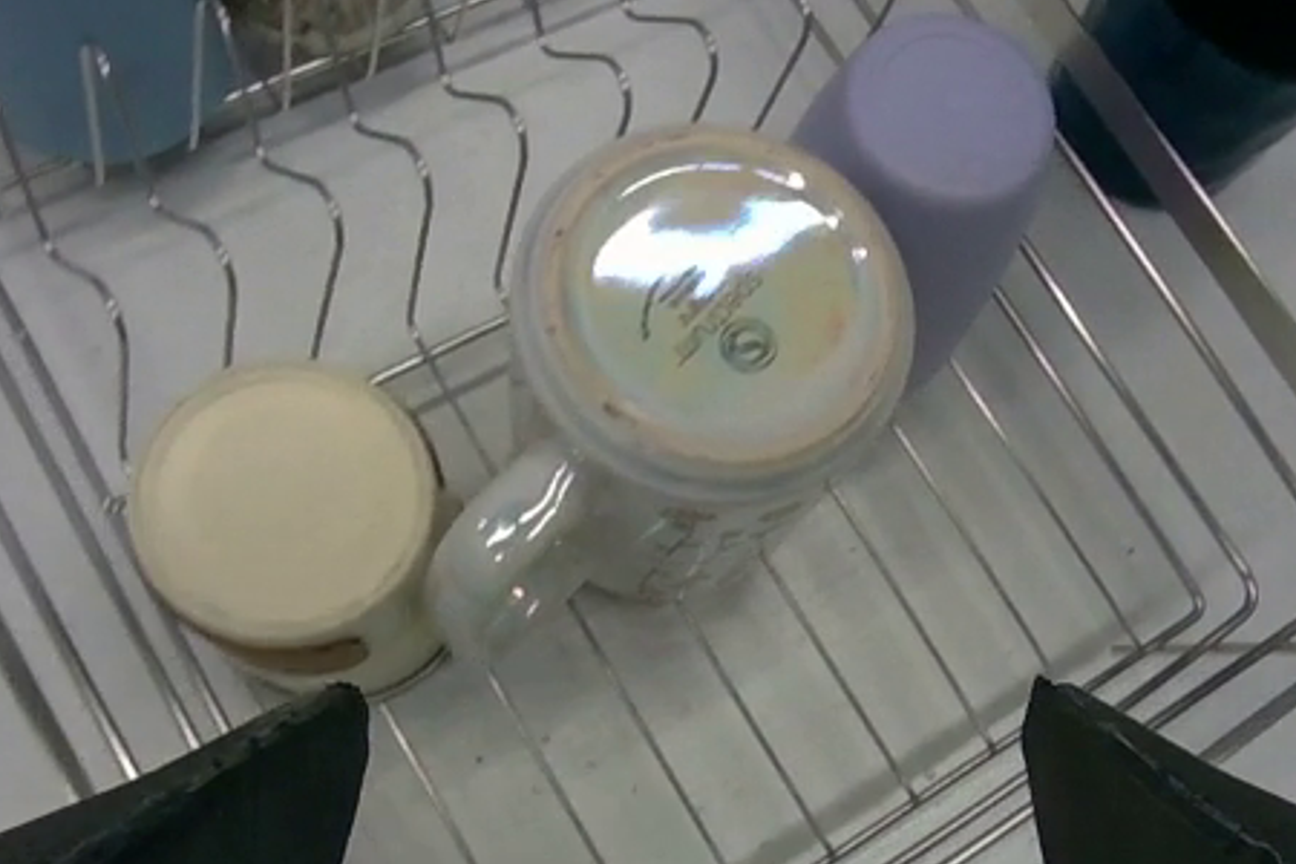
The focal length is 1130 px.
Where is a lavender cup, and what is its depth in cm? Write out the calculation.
Location: (937, 119)
Opposite edges: (881, 30), (999, 277)
Size in the image = √((999 - 881)² + (277 - 30)²) = 274 px
Physical size ≈ 6.7 cm
Distance from the camera = focal length · physical size / size in the image = 1130 · 6.7 / 274 = 27.6 cm
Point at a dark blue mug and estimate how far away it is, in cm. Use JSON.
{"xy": [1219, 90], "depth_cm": 35.5}
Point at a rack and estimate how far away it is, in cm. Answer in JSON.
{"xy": [635, 836], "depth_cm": 34.5}
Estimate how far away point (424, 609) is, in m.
0.27
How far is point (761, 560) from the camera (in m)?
0.37
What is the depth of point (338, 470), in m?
0.24
